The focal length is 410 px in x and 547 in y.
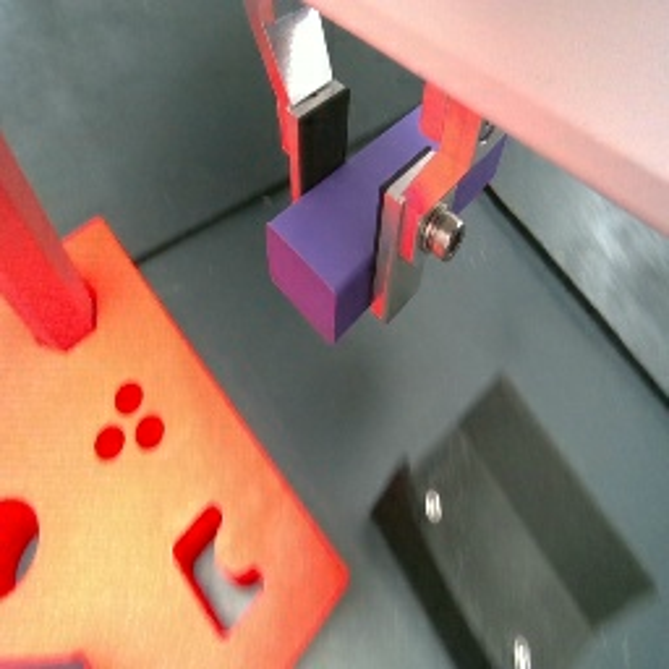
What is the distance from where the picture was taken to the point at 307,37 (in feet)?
0.421

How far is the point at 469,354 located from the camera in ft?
1.025

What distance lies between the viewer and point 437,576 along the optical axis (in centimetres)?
20.3

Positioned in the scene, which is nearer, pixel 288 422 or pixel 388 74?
pixel 288 422

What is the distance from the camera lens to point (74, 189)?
281 mm

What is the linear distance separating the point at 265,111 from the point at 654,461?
1.166 feet

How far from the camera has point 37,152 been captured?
268 mm

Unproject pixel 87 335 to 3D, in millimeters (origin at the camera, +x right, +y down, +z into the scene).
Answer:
(-138, -1, 234)

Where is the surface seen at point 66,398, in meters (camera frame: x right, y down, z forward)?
(-0.141, 0.025, 0.219)

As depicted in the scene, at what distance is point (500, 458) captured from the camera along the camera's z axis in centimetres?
26.6

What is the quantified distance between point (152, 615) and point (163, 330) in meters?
0.114

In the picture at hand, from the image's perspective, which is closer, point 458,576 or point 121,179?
point 458,576

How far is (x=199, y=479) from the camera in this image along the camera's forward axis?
210mm

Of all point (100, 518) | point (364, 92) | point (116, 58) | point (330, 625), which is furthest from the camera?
point (364, 92)

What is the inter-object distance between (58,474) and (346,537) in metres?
0.161

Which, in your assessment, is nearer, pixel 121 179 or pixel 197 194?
pixel 121 179

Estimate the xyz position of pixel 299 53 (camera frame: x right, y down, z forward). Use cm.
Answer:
(-0.9, -6.8, 12.9)

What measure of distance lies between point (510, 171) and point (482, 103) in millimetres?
339

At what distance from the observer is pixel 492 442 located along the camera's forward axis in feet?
0.883

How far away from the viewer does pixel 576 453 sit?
290 millimetres

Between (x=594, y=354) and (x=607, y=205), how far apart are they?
3.56 inches

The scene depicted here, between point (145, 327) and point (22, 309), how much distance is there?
5.9 centimetres

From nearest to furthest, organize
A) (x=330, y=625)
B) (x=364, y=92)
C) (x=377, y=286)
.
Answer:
(x=377, y=286)
(x=330, y=625)
(x=364, y=92)
